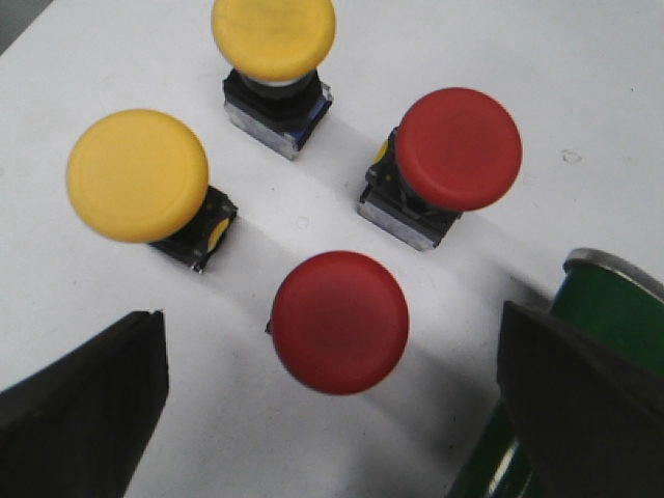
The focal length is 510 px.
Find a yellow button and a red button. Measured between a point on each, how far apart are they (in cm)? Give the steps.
Yellow button: at (137, 175), depth ≈ 14.1 cm
Red button: at (339, 310), depth ≈ 13.9 cm
Difference across the image ≈ 6.7 cm
Depth difference = 14.1 - 13.9 = 0.2 cm
Straight-line distance = √(difference across the image² + depth difference²) = √(6.7² + 0.2²) = 6.7 cm
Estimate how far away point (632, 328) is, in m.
0.150
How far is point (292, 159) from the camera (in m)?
0.224
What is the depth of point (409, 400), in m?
0.208
